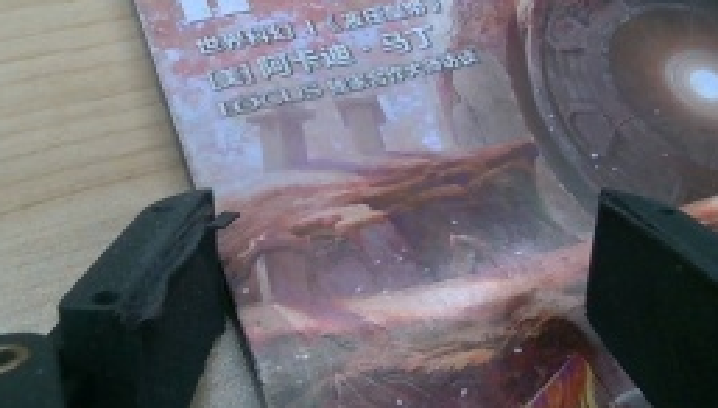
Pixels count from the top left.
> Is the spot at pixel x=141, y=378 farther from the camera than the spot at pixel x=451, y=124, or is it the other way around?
spot at pixel x=451, y=124
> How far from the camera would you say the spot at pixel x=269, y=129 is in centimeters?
12.0
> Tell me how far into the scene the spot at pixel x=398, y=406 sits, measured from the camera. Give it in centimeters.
9.7
